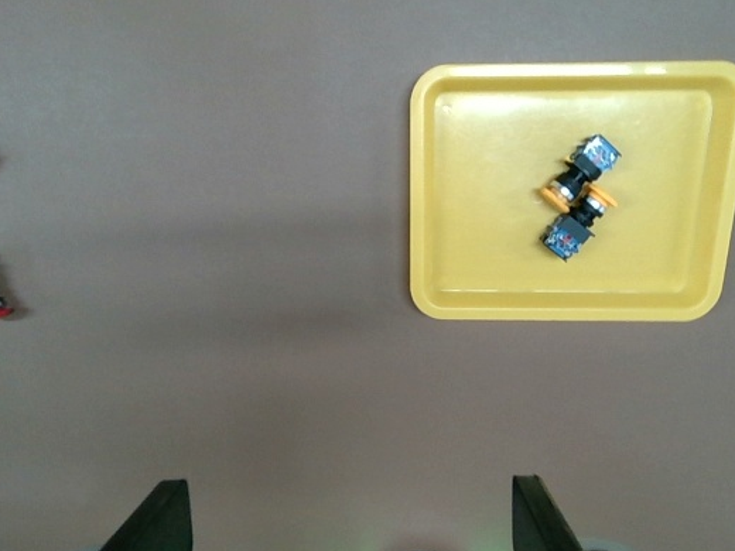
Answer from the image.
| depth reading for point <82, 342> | 67.8 cm |
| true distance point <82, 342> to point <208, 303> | 17.2 cm |
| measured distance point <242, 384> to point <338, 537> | 24.6 cm |
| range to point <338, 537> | 71.8 cm |
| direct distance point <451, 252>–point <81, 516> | 61.4 cm |
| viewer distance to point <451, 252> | 60.9 cm |
